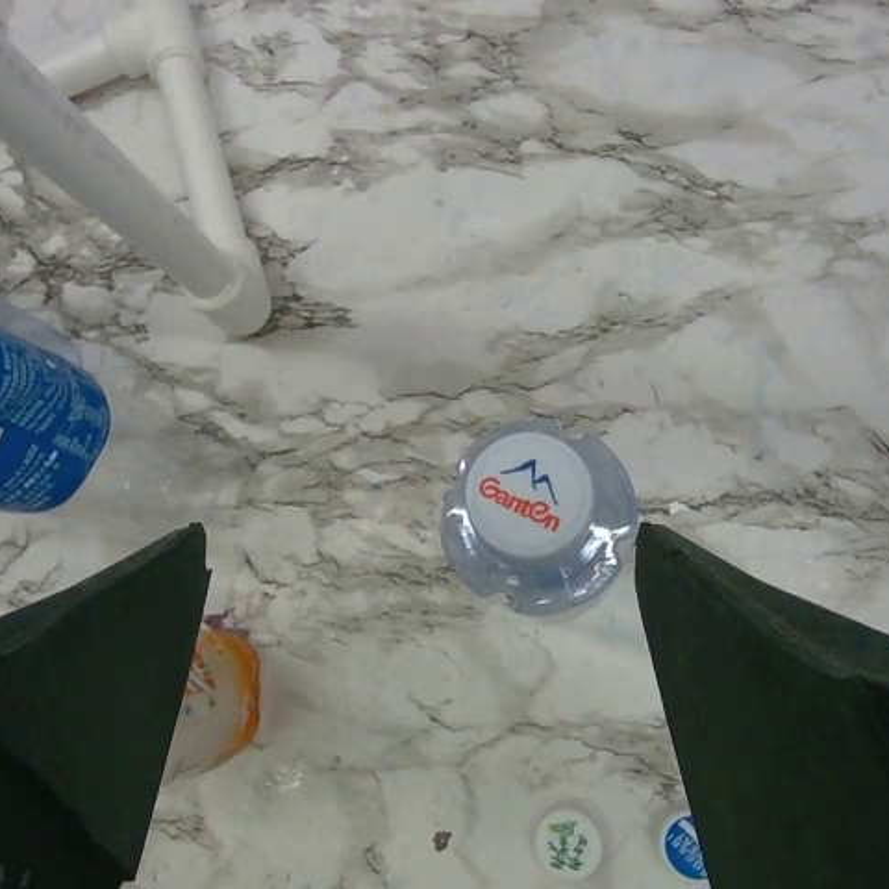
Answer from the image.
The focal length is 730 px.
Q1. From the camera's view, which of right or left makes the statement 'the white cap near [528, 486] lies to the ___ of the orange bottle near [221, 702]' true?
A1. right

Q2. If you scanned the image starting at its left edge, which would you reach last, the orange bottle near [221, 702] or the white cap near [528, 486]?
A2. the white cap

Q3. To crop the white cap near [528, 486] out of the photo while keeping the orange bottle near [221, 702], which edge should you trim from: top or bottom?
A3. top

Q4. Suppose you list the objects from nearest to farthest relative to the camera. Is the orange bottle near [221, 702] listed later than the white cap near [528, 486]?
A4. yes

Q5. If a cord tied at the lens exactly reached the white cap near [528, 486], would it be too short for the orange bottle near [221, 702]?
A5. yes

